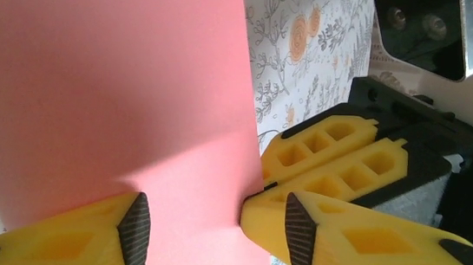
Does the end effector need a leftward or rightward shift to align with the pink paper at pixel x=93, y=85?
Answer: left
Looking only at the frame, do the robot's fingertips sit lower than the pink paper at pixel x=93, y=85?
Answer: yes
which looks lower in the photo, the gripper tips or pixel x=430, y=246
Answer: pixel x=430, y=246
